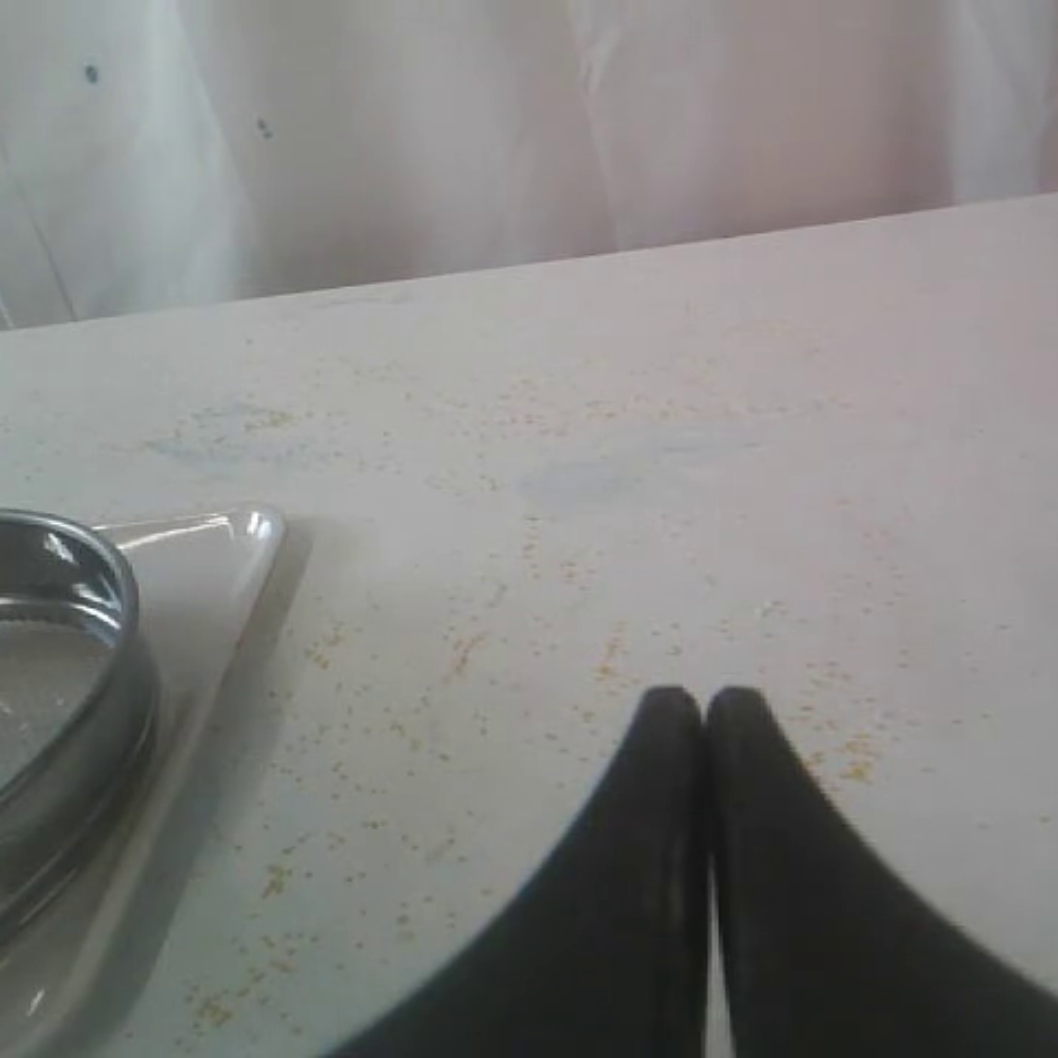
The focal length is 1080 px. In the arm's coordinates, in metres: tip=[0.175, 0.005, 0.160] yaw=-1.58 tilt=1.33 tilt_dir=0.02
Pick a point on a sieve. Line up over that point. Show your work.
Sieve: at (56, 664)
Where the gripper would land: below the image
Gap right in the image ≈ -0.245 m
Gap up in the image ≈ 0.215 m
Image right, in the arm's axes = (cos(yaw), sin(yaw)) = (cos(-1.58), sin(-1.58)) = (-0.009, -1.000)
Image up, in the arm's axes = (-sin(yaw), cos(yaw)) = (1.000, -0.009)
Move = gap right × image right + gap up × image up = -0.245 × (-0.009, -1.000) + 0.215 × (1.000, -0.009) = (0.217, 0.243) m
Goal = tip + move = (0.175, 0.005) + (0.217, 0.243) = (0.392, 0.248) m
Length of the move = √(0.217² + 0.243²) = 0.326 m
Lined up before the move (within 0.02 m)? 0.326 ≥ 0.02, so no
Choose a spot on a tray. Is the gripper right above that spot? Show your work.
Tray: at (228, 554)
Where the gripper would land: below the image
Gap right in the image ≈ -0.206 m
Gap up in the image ≈ 0.282 m
Image right, in the arm's axes = (cos(yaw), sin(yaw)) = (cos(-1.58), sin(-1.58)) = (-0.009, -1.000)
Image up, in the arm's axes = (-sin(yaw), cos(yaw)) = (1.000, -0.009)
Move = gap right × image right + gap up × image up = -0.206 × (-0.009, -1.000) + 0.282 × (1.000, -0.009) = (0.284, 0.203) m
Goal = tip + move = (0.175, 0.005) + (0.284, 0.203) = (0.459, 0.208) m
Length of the move = √(0.284² + 0.203²) = 0.349 m
Lined up (within 0.02 m)? 0.349 ≥ 0.02, so no
